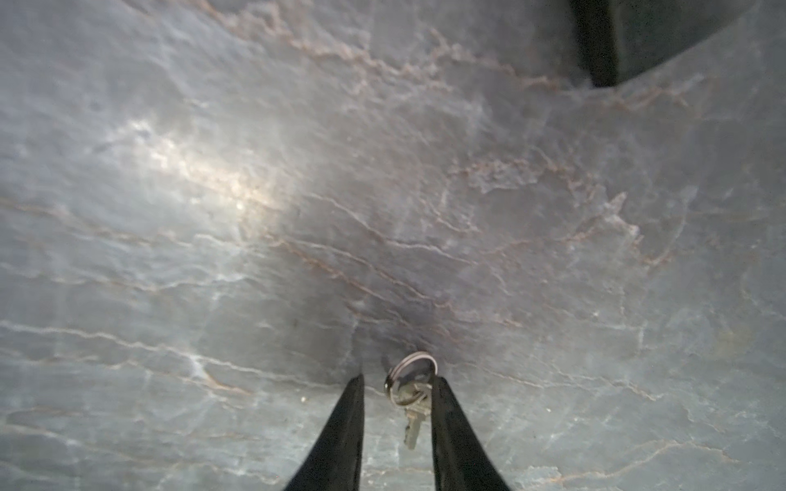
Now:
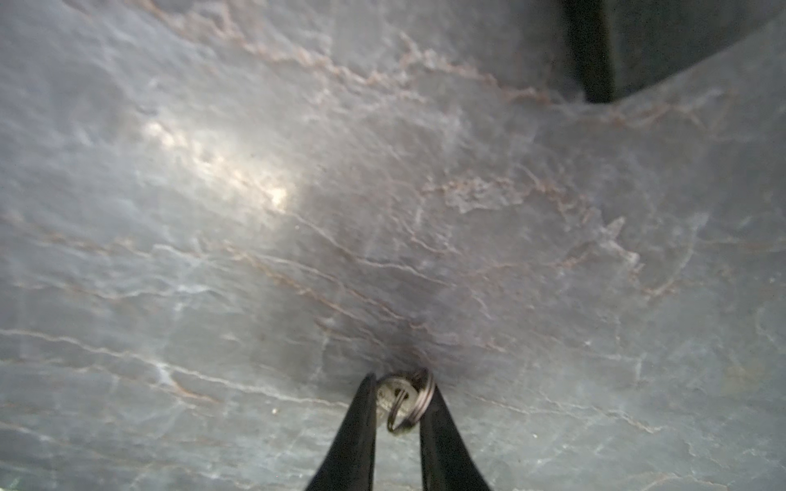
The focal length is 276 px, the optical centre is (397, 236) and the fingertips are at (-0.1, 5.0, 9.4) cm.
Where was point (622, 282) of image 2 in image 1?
[624, 253]
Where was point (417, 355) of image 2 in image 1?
[440, 334]
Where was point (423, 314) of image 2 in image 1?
[446, 293]
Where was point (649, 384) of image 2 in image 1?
[650, 352]
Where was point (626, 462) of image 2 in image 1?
[631, 432]
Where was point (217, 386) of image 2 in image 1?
[249, 376]
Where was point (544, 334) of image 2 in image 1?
[556, 308]
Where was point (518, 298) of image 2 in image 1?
[533, 273]
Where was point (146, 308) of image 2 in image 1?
[184, 299]
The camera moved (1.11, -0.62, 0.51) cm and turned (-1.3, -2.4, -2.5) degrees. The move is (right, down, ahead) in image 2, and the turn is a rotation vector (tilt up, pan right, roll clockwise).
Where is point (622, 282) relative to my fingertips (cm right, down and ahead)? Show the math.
Match in image 1: (624, 253)
Lens distortion: small, but non-square pixels can throw off triangulation
Depth by eye ~ 8.5 cm
Right of the camera = (x - centre x) * depth / focal length = (622 - 397) * 8.5 / 276 = 6.9 cm
Down from the camera = (y - centre y) * depth / focal length = (282 - 236) * 8.5 / 276 = 1.4 cm
From the fingertips = (right, down, depth) - fingertips = (6.9, 1.4, 8.5) - (-0.1, 5.0, 9.4) = (7.0, -3.6, -0.9) cm
Between the fingers? no
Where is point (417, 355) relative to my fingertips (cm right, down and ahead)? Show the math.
Match in image 1: (440, 334)
Lens distortion: small
With the camera's turn undone = (440, 334) rotated by (1.3, 2.4, 2.5) degrees = (447, 330)
Parallax in x = 447 - 417 = 30 px
Pixels from centre = 447 - 397 = 50 px
Depth = (focal length * move right - pixels from centre * move ahead) / parallax = (276 * 1.11 - 50 * 0.51) / 30 = (306.36 - 25.5) / 30 = 280.86 / 30 = 9.4 cm
Right of the camera ~ 0.7 cm
Down from the camera ~ 3.8 cm
From the fingertips = (right, down, depth) - fingertips = (0.7, 3.8, 9.4) - (-0.1, 5.0, 9.4) = (0.8, -1.2, 0.0) cm
Between the fingers? maybe
